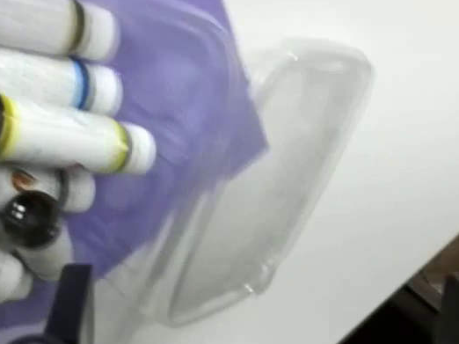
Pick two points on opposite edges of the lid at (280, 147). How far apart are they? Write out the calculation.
Real span ≈ 20.0 cm
Endpoints: (207, 314), (327, 42)
Span in the image = √((327 - 207)² + (314 - 42)²) = 297 px
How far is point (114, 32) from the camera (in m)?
0.265
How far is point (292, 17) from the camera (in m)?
0.340
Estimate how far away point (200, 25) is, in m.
0.310
